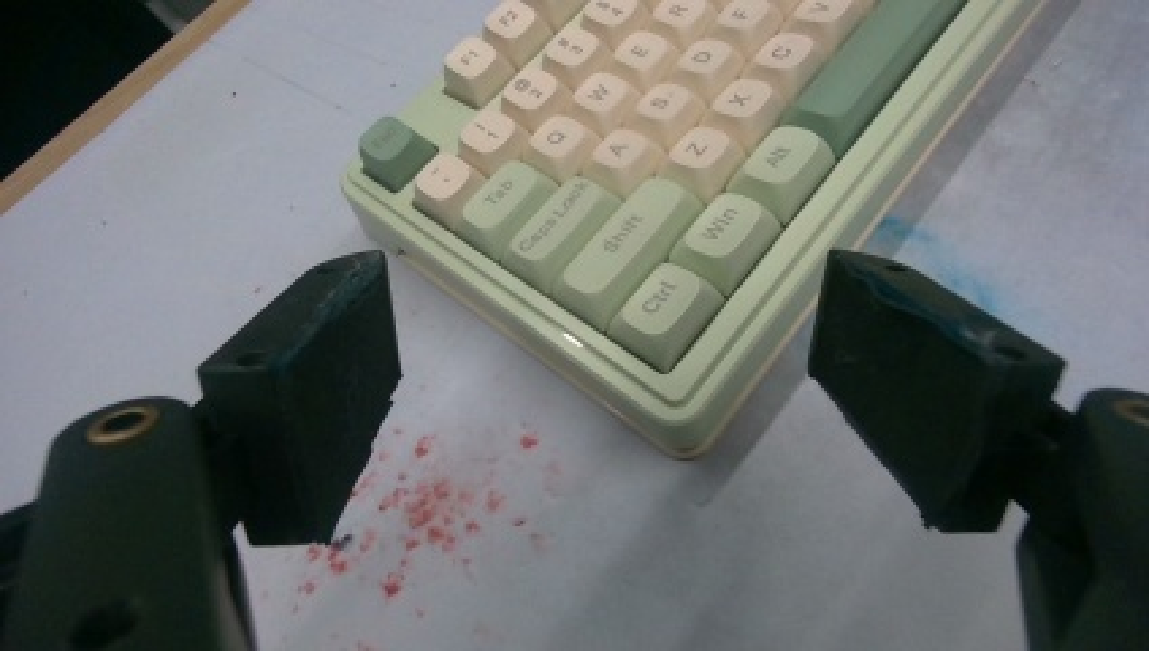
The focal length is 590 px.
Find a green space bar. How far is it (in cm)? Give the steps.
Location: (844, 99)
Edges: (847, 41), (900, 83)
Size in pixels = sqrt((900 - 847)**2 + (83 - 41)**2) = 68 px
Actual size ~ 1.8 cm
Depth = focal length * actual size / size in pixels = 590 * 1.8 / 68 = 15.6 cm
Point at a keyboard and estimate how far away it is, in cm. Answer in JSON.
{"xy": [619, 180], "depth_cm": 15.3}
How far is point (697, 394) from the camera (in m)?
0.129
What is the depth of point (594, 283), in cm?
13.8
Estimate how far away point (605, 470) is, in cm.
14.7
